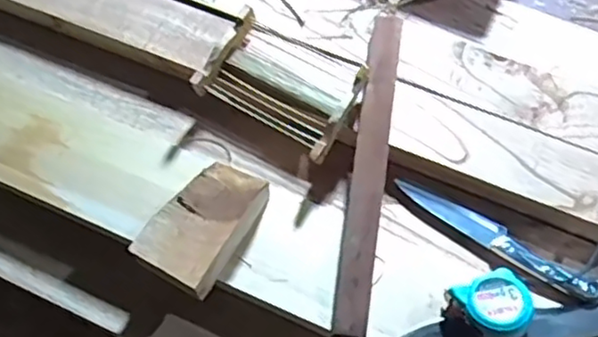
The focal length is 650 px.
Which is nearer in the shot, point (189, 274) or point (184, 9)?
point (189, 274)

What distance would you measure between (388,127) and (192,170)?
0.633ft

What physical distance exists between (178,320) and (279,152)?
7.41 inches

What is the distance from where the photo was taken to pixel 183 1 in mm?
701

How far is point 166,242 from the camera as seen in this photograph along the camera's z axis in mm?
564

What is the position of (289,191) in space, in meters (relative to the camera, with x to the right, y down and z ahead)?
(-0.009, 0.022, 0.632)

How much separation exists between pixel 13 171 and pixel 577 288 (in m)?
0.540

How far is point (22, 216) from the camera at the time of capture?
0.666 metres

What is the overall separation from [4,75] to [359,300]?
0.444 meters

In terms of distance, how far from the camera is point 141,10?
0.699m

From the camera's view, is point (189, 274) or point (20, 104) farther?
point (20, 104)

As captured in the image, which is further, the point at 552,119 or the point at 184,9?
the point at 184,9

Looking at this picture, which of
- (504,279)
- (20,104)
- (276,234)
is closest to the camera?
(504,279)

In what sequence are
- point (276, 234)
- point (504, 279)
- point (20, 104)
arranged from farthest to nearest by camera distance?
1. point (20, 104)
2. point (276, 234)
3. point (504, 279)

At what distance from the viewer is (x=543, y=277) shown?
0.581 meters

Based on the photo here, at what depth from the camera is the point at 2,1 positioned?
71.9 centimetres

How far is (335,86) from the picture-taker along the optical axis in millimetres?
628

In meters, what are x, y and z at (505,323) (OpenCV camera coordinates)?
(0.167, 0.125, 0.530)

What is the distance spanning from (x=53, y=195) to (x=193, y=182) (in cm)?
14.7

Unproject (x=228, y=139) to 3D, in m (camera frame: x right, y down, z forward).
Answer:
(-0.072, -0.029, 0.663)

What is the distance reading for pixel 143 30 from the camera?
27.16 inches

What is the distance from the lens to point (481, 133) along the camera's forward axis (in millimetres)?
627

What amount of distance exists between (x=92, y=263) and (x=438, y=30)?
0.422m
